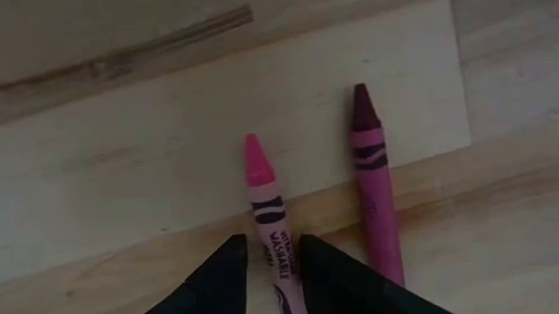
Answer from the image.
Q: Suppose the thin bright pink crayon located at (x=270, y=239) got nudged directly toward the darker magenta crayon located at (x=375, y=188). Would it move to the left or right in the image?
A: right
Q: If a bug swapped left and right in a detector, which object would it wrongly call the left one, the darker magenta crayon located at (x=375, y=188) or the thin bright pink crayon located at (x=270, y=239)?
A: the darker magenta crayon
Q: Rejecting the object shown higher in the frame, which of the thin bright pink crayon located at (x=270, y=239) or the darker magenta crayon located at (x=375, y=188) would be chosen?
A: the thin bright pink crayon
